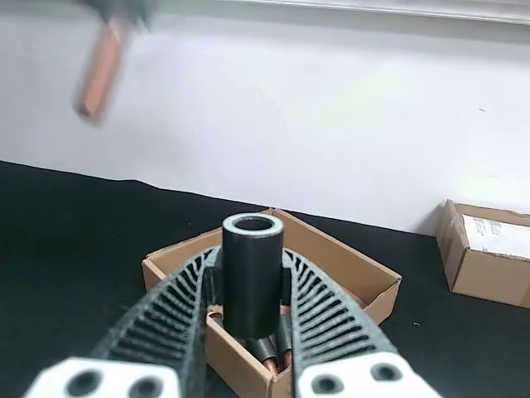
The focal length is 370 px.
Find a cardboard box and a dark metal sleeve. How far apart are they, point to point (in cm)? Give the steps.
Cardboard box: pixel (373, 285), depth ≈ 33.7 cm
Dark metal sleeve: pixel (252, 236), depth ≈ 11.2 cm
Difference in the image plane ≈ 12.3 cm
Depth difference = 33.7 - 11.2 = 22.5 cm
Total distance = sqrt(difference in the image plane^2 + depth difference^2) = sqrt(12.3^2 + 22.5^2) = 25.6 cm
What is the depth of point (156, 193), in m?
0.572
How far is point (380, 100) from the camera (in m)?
0.419
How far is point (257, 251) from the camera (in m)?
0.113
